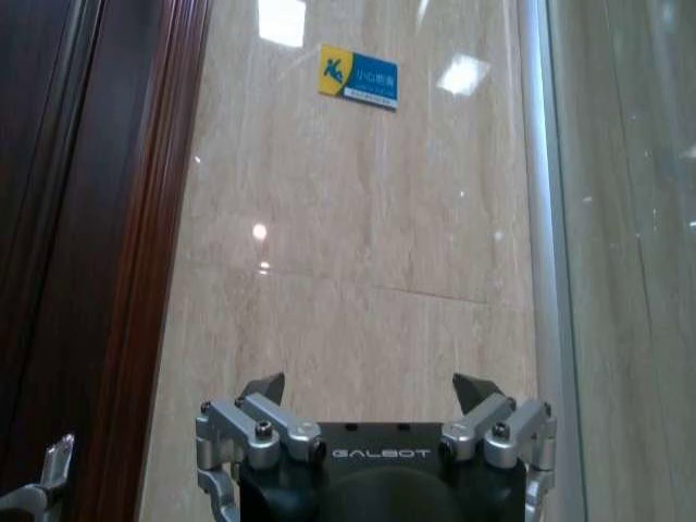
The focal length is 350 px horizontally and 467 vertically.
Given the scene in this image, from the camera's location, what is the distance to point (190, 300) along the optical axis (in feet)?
1.370

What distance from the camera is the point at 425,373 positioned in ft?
1.512

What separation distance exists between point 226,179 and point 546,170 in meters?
0.465

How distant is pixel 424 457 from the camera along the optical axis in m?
0.131

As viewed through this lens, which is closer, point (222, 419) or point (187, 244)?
point (222, 419)

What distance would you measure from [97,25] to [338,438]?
0.662m

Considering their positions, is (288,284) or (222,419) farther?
(288,284)

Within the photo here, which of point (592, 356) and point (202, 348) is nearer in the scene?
point (202, 348)

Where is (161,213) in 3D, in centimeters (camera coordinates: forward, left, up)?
(41.0, 22.4, 4.6)

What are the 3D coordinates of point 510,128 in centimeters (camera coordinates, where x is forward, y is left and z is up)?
(57.1, -25.4, 16.7)

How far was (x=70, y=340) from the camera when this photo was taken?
463 mm

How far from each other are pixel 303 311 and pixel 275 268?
5.5 centimetres

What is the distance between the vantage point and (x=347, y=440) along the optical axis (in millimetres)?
136

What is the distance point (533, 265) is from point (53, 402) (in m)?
0.669

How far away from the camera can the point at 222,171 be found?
0.456 meters

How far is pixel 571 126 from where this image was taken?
541mm

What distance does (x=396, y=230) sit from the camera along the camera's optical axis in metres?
0.492

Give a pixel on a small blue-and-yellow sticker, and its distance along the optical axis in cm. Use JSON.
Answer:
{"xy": [359, 77], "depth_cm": 52.8}
